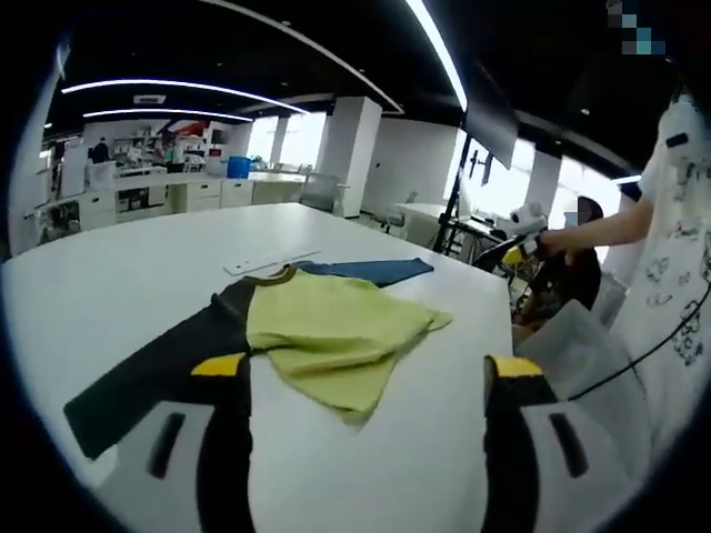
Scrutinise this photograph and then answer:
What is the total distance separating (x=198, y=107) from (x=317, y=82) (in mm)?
3626

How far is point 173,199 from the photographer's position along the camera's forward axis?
77.18 inches

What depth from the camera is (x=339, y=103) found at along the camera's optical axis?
4223mm

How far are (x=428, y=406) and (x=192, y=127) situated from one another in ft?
23.188

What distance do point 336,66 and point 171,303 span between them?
4189 millimetres

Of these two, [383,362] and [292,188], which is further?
[292,188]

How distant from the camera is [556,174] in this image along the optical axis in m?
3.401

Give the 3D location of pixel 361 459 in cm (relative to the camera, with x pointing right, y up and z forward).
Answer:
(-0.3, -20.3, 17.4)

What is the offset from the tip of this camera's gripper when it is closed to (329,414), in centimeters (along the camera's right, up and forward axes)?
(-3.7, -12.5, 9.8)

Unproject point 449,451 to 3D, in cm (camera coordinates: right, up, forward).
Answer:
(9.8, -22.1, 18.9)

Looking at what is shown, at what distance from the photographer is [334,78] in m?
3.419

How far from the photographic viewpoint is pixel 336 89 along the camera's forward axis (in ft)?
13.070

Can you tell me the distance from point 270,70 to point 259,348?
192.15 inches

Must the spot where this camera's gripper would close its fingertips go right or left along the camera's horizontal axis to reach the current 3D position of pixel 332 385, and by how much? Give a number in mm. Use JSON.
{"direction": "left", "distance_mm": 37}

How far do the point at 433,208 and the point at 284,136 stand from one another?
4.832 m

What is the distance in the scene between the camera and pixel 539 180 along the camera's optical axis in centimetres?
361.3

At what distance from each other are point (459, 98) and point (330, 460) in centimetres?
403.4

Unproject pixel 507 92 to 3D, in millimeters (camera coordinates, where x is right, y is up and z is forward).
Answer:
(2256, 2649, 2466)

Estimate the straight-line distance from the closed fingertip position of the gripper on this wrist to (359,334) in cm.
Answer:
23.7

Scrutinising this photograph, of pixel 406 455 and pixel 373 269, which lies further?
pixel 373 269

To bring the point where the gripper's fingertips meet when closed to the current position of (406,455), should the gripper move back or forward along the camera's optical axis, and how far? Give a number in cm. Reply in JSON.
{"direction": "forward", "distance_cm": 5.9}

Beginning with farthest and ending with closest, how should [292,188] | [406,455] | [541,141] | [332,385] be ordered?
1. [541,141]
2. [292,188]
3. [332,385]
4. [406,455]

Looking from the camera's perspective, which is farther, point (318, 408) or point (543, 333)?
point (543, 333)

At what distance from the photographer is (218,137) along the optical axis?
3913 mm

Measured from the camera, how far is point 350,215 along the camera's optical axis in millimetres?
5021

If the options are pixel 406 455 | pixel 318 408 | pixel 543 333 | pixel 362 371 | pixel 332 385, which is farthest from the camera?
pixel 543 333

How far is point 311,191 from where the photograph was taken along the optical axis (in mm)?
3024
